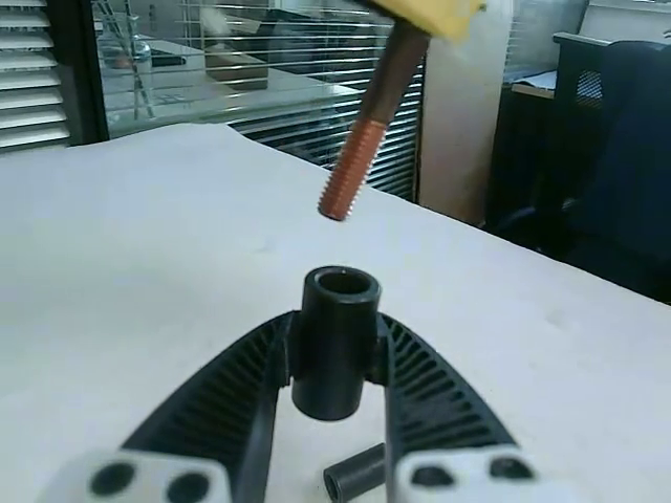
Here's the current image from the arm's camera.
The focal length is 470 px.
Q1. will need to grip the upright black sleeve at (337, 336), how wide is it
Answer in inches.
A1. roughly 0.9 in

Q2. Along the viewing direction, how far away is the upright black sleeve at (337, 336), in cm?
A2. roughly 11.9 cm

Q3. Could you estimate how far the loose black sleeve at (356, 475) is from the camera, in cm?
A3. roughly 23.1 cm

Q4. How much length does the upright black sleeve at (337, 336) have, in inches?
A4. roughly 1.7 in

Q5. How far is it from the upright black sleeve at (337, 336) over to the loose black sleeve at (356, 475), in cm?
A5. roughly 14.2 cm

